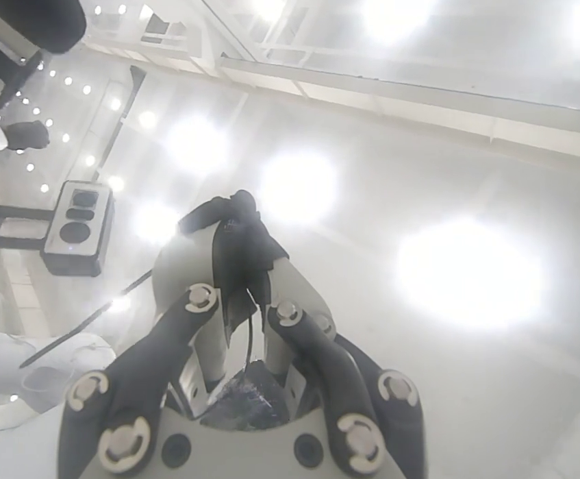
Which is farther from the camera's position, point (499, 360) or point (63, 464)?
point (499, 360)

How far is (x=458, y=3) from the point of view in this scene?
8.948 ft

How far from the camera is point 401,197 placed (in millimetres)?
2632

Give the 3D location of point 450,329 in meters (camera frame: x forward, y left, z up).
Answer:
(2.239, -1.051, -0.601)

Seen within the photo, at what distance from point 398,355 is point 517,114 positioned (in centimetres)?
165.3

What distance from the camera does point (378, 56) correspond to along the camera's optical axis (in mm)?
2806

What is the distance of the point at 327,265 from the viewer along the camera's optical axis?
9.007 ft

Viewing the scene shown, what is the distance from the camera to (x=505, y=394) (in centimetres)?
204.7

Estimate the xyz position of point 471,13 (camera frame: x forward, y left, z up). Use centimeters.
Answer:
(266.5, -143.8, 184.1)

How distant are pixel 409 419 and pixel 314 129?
331.4 centimetres

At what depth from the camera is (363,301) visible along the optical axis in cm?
253.0

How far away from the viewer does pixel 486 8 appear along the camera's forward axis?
2.623m

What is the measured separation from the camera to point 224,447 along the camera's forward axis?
6.5cm

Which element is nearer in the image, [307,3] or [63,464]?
[63,464]

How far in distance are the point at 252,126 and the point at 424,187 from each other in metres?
2.012

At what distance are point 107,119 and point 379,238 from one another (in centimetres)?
531.0

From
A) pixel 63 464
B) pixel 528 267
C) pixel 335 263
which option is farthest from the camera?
pixel 335 263

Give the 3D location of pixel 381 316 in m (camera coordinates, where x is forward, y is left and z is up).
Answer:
(2.451, -0.668, -0.581)

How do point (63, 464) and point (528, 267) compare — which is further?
point (528, 267)

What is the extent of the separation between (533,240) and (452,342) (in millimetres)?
816

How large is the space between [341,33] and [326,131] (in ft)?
3.109

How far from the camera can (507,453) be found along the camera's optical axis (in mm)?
1957

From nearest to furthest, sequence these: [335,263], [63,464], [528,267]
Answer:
[63,464], [528,267], [335,263]
